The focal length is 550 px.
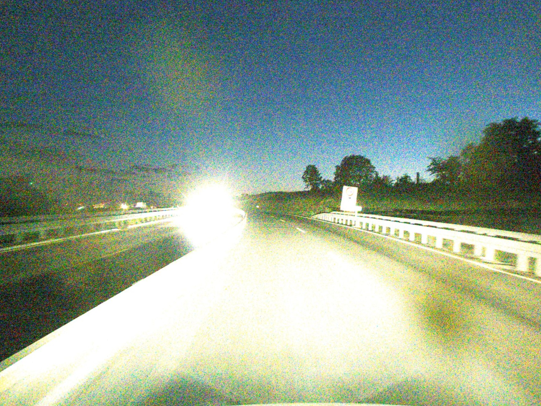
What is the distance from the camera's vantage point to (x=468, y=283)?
10.8m

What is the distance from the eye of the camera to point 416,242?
76.7 ft

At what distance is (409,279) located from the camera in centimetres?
1118

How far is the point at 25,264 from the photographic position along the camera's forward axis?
46.3ft

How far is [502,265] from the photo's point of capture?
14497 mm

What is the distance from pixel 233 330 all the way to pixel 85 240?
17.5 metres

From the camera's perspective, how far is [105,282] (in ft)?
35.8

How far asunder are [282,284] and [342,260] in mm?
4795

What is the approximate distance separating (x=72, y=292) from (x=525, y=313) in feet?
24.1

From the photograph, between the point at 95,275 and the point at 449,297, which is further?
the point at 95,275

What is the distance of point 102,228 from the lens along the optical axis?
30408mm

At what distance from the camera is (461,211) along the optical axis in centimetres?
4323

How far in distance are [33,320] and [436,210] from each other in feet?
133

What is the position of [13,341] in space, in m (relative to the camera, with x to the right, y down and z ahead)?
(-2.85, 1.46, 6.24)

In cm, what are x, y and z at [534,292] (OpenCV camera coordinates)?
(476, 154, 970)

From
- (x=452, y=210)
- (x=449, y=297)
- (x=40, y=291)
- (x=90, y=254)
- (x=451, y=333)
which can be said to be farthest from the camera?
(x=452, y=210)

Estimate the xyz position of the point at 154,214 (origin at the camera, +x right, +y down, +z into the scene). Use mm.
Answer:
(-8765, 818, 42146)

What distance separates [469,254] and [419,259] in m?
3.24

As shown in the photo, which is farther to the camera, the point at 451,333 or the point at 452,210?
the point at 452,210

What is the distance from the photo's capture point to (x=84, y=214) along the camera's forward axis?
2616 centimetres

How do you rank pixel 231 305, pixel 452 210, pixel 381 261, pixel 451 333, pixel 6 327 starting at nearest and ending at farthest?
pixel 451 333
pixel 6 327
pixel 231 305
pixel 381 261
pixel 452 210

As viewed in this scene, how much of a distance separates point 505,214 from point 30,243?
37548 mm

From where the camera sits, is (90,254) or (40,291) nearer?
(40,291)
